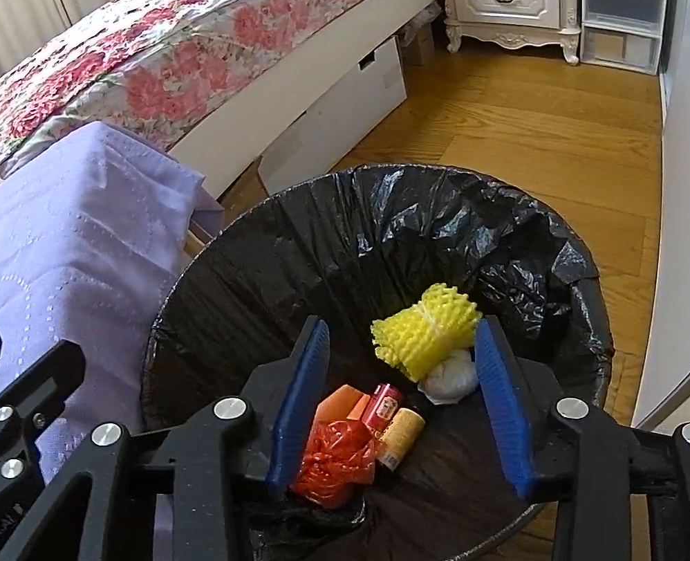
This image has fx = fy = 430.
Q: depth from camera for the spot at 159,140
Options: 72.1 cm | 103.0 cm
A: 72.1 cm
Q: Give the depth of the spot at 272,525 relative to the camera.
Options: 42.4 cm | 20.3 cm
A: 20.3 cm
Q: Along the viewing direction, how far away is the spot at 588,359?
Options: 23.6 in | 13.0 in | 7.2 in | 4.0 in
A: 7.2 in
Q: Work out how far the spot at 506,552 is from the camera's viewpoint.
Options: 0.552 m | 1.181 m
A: 0.552 m
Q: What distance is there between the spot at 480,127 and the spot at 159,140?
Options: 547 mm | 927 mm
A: 927 mm
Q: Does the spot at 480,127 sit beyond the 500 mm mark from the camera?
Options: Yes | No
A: Yes
